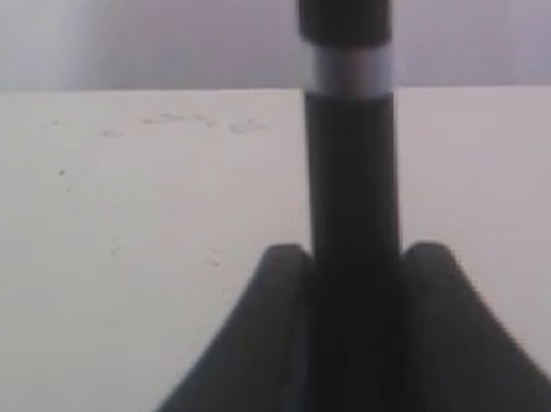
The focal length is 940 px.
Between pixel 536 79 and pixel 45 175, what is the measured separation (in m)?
0.306

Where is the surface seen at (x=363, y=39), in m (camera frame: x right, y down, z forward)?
(0.009, -0.017, 0.093)

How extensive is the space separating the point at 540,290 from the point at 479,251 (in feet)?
0.107

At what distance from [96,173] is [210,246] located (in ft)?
0.299

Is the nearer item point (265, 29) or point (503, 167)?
point (503, 167)

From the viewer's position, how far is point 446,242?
41.9 centimetres

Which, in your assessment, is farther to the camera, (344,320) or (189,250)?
(189,250)

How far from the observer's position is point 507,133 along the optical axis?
46.9 centimetres

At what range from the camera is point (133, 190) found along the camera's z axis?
48.3 cm

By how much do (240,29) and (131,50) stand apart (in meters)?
0.083

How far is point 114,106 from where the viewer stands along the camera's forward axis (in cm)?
54.3

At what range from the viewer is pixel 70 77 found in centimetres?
67.6

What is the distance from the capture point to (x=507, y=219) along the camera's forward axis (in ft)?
1.388

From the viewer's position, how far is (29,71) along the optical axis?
0.682m

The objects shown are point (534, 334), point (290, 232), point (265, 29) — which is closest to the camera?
point (534, 334)

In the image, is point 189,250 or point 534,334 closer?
point 534,334

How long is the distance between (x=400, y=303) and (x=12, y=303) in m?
0.355

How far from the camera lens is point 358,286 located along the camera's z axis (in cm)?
10.4

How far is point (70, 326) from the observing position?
420 millimetres

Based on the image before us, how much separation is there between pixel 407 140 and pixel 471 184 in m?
0.047

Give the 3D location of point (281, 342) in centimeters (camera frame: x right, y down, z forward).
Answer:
(0.1, 1.3, 9.6)

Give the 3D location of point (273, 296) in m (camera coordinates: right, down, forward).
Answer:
(0.000, 0.010, 0.105)

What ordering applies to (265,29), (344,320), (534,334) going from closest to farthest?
(344,320)
(534,334)
(265,29)
